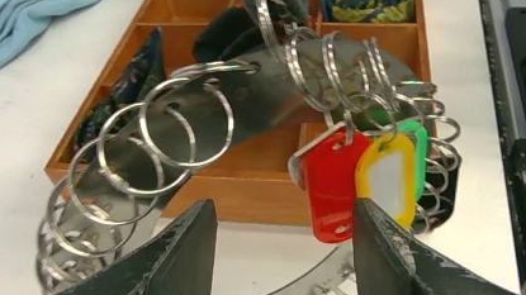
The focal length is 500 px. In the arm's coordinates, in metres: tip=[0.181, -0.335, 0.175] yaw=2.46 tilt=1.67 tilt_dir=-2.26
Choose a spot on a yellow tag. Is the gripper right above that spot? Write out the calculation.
Yellow tag: pixel (385, 170)
Where the gripper would land: (282, 208)
Offset right in the picture ≈ 0.032 m
Offset up in the picture ≈ 0.005 m
Picture right, in the arm's axes = (cos(yaw), sin(yaw)) = (cos(2.46), sin(2.46)) = (-0.777, 0.630)
Picture up, in the arm's axes = (-sin(yaw), cos(yaw)) = (-0.630, -0.777)
Move = offset right × picture right + offset up × picture up = 0.032 × (-0.777, 0.630) + 0.005 × (-0.630, -0.777) = (-0.028, 0.016) m
New position = tip + move = (0.181, -0.335) + (-0.028, 0.016) = (0.153, -0.319) m
Distance to move = √((-0.028)² + 0.016²) = 0.032 m
Lined up (within 0.02 m)? 0.032 ≥ 0.02, so no
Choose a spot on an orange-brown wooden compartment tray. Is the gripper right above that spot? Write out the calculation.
Orange-brown wooden compartment tray: pixel (250, 186)
Where the gripper would land: (282, 208)
Offset right in the picture ≈ -0.037 m
Offset up in the picture ≈ 0.111 m
Picture right, in the arm's axes = (cos(yaw), sin(yaw)) = (cos(2.46), sin(2.46)) = (-0.777, 0.630)
Picture up, in the arm's axes = (-sin(yaw), cos(yaw)) = (-0.630, -0.777)
Move = offset right × picture right + offset up × picture up = -0.037 × (-0.777, 0.630) + 0.111 × (-0.630, -0.777) = (-0.041, -0.110) m
New position = tip + move = (0.181, -0.335) + (-0.041, -0.110) = (0.140, -0.445) m
Distance to move = √((-0.041)² + (-0.110)²) = 0.117 m
Lined up (within 0.02 m)? 0.117 ≥ 0.02, so no
